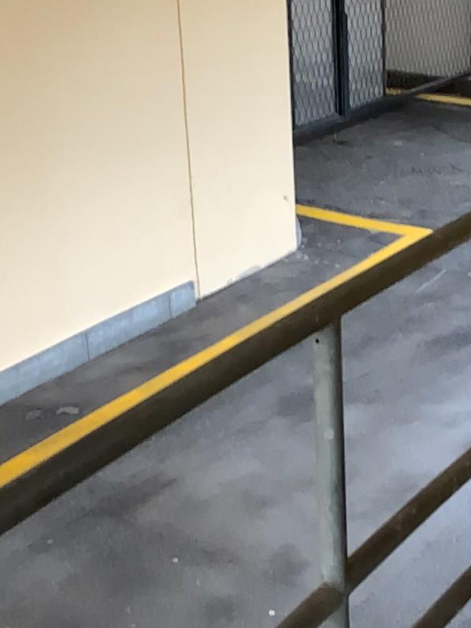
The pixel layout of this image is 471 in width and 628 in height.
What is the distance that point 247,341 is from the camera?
5.56 ft

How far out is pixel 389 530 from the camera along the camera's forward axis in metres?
2.00

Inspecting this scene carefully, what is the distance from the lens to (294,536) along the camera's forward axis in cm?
461

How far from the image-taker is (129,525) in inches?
188
